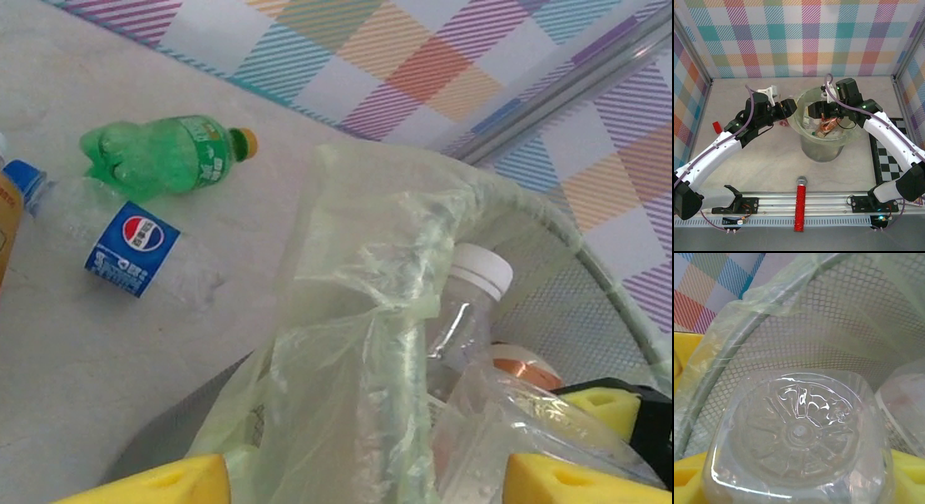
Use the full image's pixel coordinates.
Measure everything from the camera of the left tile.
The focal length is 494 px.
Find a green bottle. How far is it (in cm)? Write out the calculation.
Pixel: (170, 153)
Edges: (161, 118), (181, 193)
Apparent size = sqrt((181 - 161)**2 + (193 - 118)**2) = 78 px
Physical size ~ 6.0 cm
Depth = focal length * physical size / apparent size = 494 * 6.0 / 78 = 38.0 cm
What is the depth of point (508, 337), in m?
0.30
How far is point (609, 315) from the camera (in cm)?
28.8
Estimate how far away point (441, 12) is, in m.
0.57
